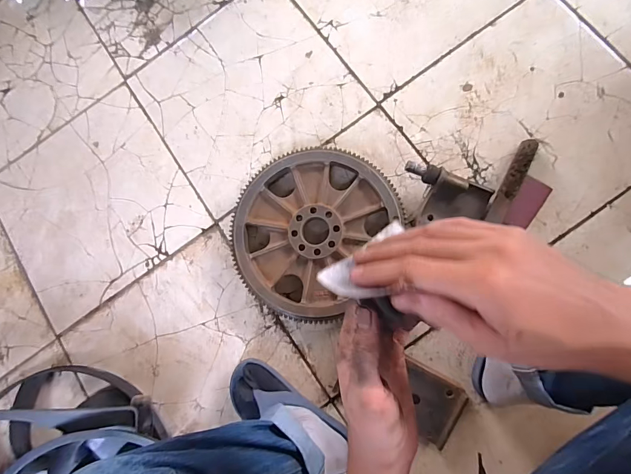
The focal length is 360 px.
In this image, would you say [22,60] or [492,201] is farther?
[22,60]

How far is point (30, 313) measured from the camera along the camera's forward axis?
2.501ft

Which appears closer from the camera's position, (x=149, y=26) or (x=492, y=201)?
(x=492, y=201)

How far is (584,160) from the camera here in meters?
0.65

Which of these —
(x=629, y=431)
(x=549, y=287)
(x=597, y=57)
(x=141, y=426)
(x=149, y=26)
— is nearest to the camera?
(x=549, y=287)

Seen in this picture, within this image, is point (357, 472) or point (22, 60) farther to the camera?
point (22, 60)

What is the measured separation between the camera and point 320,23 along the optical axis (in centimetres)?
75.7

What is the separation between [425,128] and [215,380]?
2.077 feet

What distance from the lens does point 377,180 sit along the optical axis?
0.65 m

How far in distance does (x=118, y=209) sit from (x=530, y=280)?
79.5 centimetres

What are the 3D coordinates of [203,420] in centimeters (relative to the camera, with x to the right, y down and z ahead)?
(-21.1, 34.5, 67.4)

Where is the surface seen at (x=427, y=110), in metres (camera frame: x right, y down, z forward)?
(0.220, -0.249, 0.703)

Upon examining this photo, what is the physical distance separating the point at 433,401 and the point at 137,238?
655mm

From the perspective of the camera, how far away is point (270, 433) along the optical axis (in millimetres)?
474

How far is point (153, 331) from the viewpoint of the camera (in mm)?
717

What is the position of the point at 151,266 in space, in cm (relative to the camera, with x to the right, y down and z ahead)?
(-34.0, 6.0, 74.2)

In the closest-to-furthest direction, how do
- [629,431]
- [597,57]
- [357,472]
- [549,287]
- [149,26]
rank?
[549,287] < [357,472] < [629,431] < [597,57] < [149,26]

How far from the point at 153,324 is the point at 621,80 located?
1.00m

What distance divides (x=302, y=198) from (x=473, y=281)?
505 mm

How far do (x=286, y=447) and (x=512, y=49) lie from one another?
2.621ft

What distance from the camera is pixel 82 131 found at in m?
0.81

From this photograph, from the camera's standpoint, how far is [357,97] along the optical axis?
28.55 inches

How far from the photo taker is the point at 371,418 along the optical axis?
0.22 m
